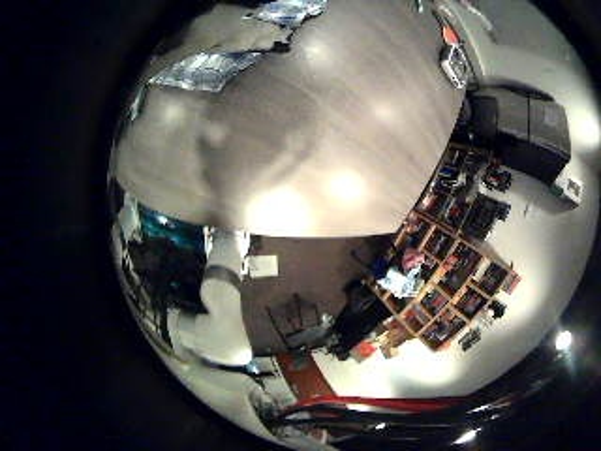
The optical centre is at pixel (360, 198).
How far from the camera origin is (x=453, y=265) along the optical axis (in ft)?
4.71

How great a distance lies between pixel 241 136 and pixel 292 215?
195 mm

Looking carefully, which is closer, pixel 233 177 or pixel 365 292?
pixel 233 177

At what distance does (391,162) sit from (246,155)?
361mm

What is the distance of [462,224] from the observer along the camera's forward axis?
1516 mm

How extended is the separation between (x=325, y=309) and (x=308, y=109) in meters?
2.63

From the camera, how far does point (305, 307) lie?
63.74 inches

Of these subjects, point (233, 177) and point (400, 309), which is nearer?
point (233, 177)

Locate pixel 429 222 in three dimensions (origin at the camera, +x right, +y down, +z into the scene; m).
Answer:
(1.001, 0.353, 1.920)

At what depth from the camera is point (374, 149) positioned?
0.36m

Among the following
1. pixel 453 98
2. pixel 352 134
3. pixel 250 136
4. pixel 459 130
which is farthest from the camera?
pixel 459 130

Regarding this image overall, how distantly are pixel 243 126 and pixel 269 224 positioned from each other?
8.17 inches

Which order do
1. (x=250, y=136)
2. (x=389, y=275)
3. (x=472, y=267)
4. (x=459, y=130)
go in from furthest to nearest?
(x=459, y=130)
(x=472, y=267)
(x=389, y=275)
(x=250, y=136)

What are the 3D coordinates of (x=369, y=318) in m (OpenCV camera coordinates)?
(0.144, 2.039, 1.936)

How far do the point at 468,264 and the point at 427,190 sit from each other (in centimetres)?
117.0

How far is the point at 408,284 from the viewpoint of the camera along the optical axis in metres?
1.16

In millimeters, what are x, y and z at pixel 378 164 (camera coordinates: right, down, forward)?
(49, -94, 382)

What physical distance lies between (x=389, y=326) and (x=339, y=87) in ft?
8.97

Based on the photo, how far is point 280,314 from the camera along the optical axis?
1.43 meters

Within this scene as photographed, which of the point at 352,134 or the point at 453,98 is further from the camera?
the point at 453,98

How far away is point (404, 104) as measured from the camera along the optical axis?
0.35 metres

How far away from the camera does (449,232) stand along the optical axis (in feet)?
5.27

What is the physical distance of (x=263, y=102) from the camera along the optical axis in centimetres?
18.6
